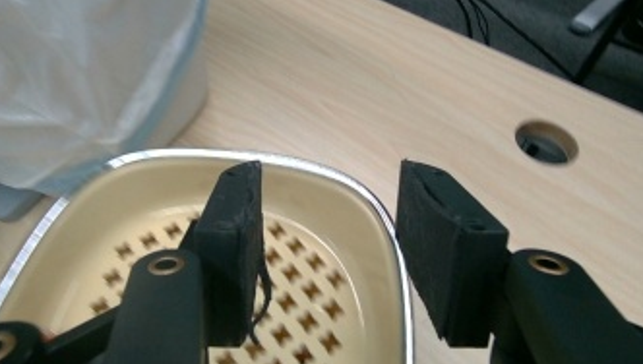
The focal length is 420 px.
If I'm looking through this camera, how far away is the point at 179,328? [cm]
Approx. 5.6 centimeters.
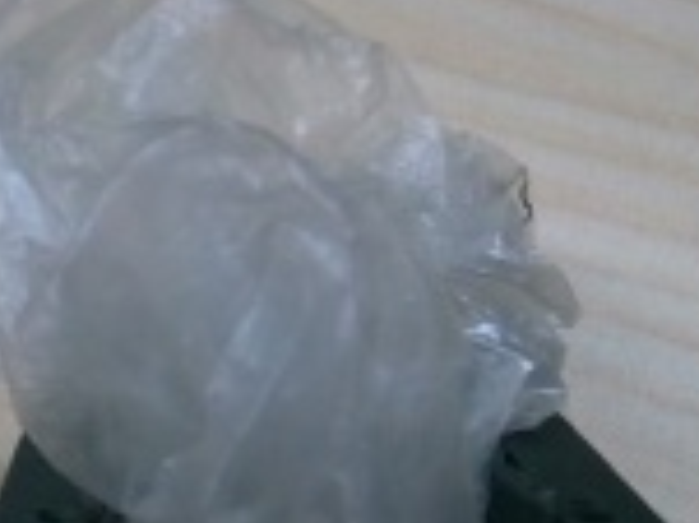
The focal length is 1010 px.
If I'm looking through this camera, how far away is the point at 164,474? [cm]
Approx. 7.9 centimeters.
